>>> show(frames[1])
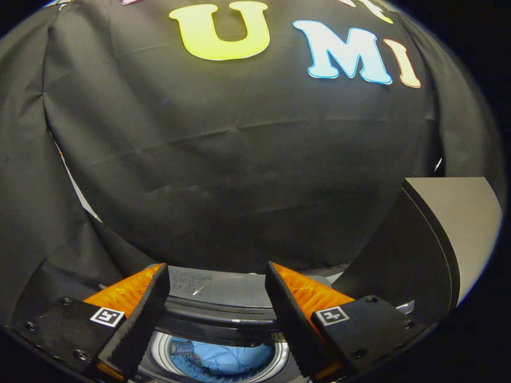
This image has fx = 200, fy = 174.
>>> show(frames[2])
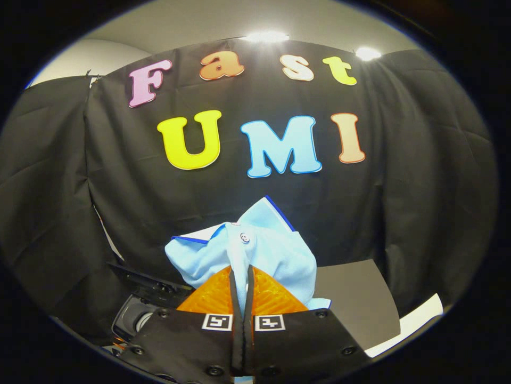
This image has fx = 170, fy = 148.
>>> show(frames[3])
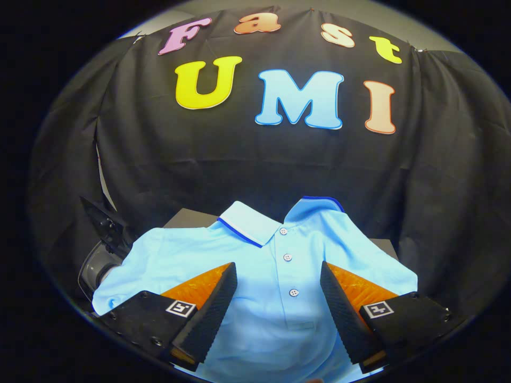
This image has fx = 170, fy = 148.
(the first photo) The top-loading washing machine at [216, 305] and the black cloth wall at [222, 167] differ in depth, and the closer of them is the top-loading washing machine.
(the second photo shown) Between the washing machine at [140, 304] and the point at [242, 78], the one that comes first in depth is the washing machine at [140, 304].
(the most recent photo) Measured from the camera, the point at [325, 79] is 53.0 cm away.
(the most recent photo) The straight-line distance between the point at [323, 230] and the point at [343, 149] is 56.4 cm.
